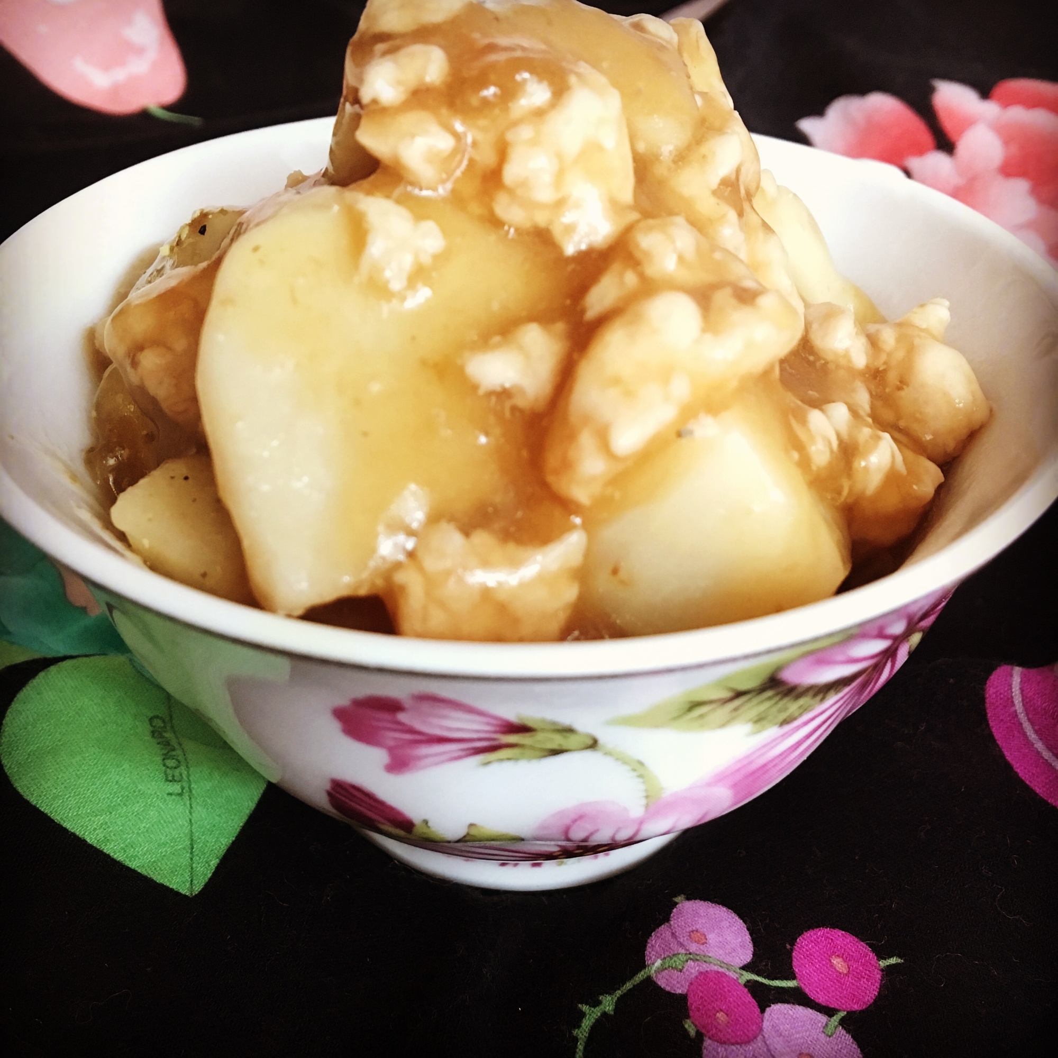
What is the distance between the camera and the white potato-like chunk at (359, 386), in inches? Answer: Its depth is about 6.7 in.
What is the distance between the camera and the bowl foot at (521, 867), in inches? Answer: Its depth is about 8.0 in.
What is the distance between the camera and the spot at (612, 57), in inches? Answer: Its depth is about 7.6 in.
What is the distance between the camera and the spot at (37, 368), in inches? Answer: Its depth is about 8.0 in.
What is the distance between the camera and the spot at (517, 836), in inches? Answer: Its depth is about 7.2 in.
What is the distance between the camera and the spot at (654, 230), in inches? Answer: Its depth is about 6.9 in.
